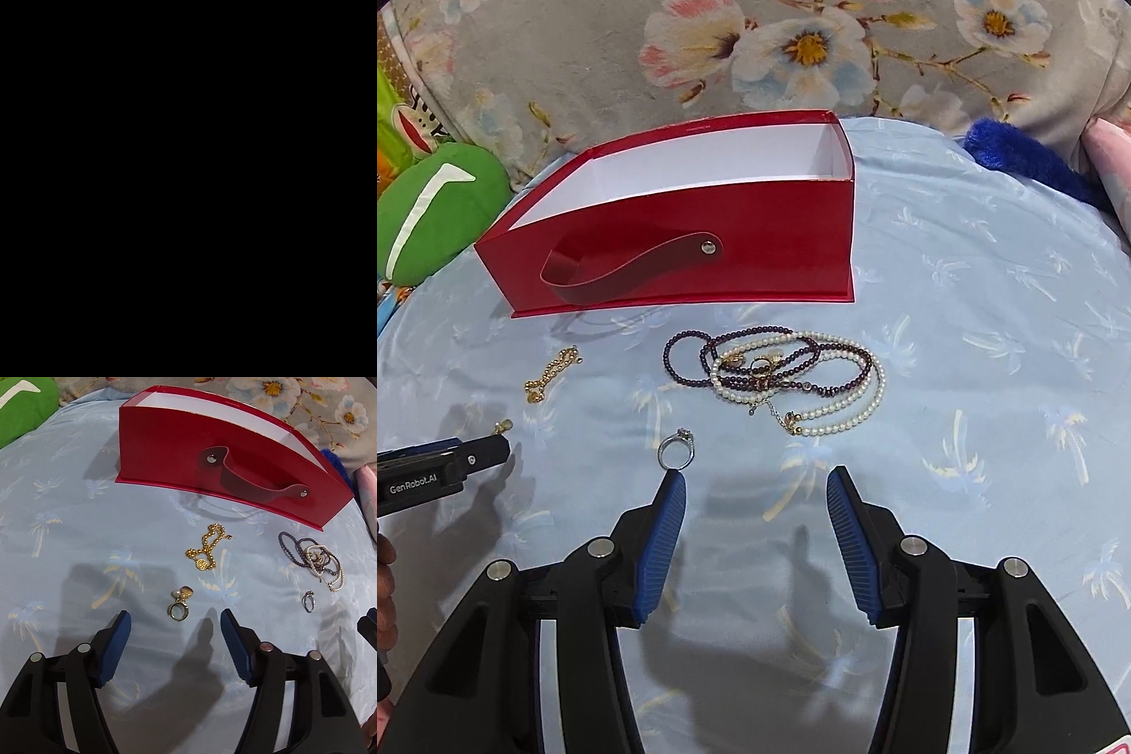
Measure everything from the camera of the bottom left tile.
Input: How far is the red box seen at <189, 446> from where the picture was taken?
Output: It's about 14.6 cm away.
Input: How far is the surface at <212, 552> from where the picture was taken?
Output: It's about 16.2 cm away.
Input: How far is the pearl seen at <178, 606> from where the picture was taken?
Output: It's about 13.2 cm away.
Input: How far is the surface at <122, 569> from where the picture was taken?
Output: It's about 13.4 cm away.
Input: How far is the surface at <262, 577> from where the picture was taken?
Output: It's about 16.3 cm away.
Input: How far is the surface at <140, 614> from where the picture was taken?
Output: It's about 12.3 cm away.
